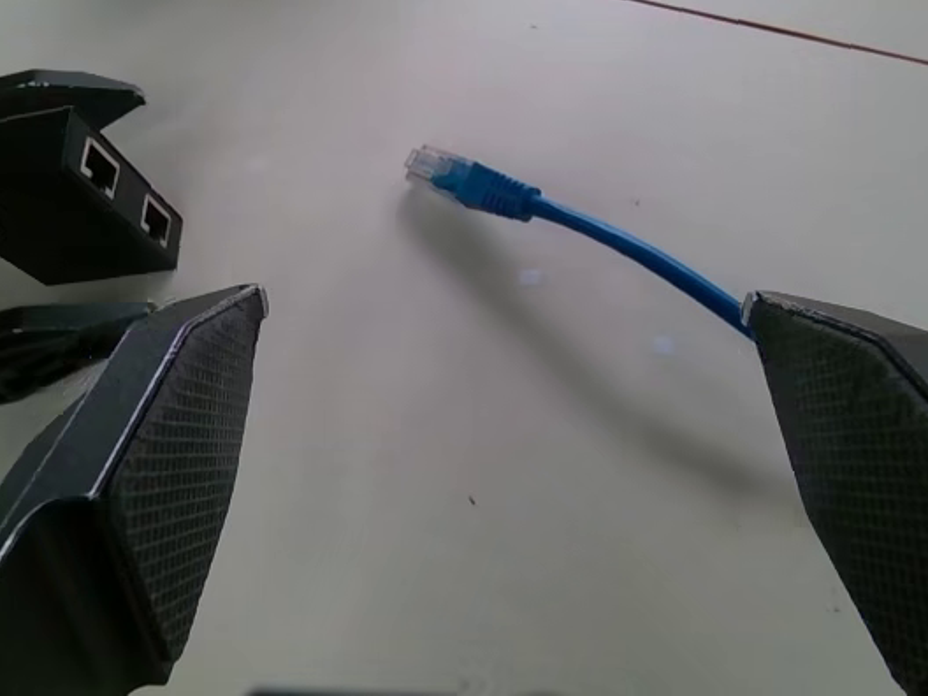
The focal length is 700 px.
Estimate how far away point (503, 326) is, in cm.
17.1
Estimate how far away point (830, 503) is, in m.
0.081
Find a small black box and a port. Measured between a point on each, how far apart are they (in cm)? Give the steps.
Small black box: at (36, 185), depth ≈ 16.8 cm
Port: at (97, 164), depth ≈ 17.6 cm
Difference in the image plane ≈ 1.3 cm
Depth difference = 17.6 - 16.8 = 0.8 cm
Total distance = √(difference in the image plane² + depth difference²) = √(1.3² + 0.8²) = 1.5 cm
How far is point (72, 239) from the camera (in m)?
0.188
